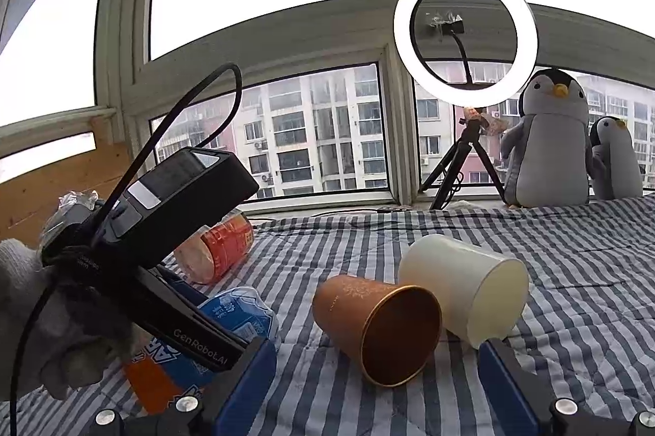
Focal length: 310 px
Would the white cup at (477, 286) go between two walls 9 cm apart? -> Yep.
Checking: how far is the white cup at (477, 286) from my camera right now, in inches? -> Along the camera's viewing axis, the white cup at (477, 286) is 7.8 in out.
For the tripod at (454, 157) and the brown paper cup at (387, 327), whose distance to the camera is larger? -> Between the tripod at (454, 157) and the brown paper cup at (387, 327), the greater distance from the camera belongs to the tripod.
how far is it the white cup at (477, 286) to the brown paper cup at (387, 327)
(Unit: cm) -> Between the white cup at (477, 286) and the brown paper cup at (387, 327), the distance is 7.8 cm.
